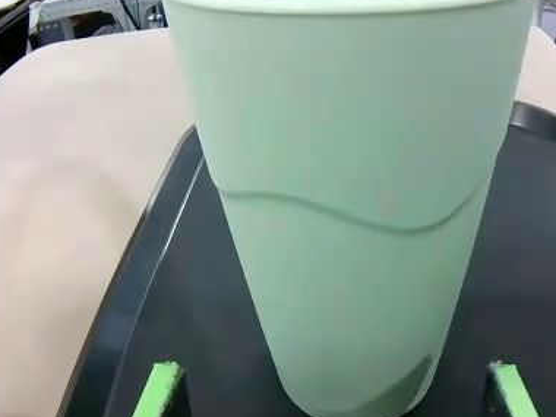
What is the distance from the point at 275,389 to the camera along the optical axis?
20.6 centimetres

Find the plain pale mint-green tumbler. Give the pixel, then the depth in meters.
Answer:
(356, 155), 0.099 meters

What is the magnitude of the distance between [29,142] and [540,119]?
0.395 meters

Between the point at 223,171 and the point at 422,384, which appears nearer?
the point at 223,171

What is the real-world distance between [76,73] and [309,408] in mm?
443

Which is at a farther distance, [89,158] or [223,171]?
[89,158]

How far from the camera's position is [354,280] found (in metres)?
0.125

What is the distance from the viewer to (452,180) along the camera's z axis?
0.354 feet

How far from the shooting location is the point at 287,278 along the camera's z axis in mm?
134

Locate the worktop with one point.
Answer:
(28, 259)

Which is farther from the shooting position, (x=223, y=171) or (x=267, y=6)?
(x=223, y=171)

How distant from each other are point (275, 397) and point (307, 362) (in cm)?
5.1

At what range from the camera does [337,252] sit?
11.9 cm

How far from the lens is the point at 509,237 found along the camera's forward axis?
0.257 meters

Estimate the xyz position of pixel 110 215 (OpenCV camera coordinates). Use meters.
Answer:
(-0.103, 0.004, 0.315)

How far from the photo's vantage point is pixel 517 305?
223 millimetres

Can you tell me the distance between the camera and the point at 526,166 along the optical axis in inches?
11.96

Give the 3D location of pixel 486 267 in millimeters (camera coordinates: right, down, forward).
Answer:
(102, 28, 244)

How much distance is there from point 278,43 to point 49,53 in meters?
0.588
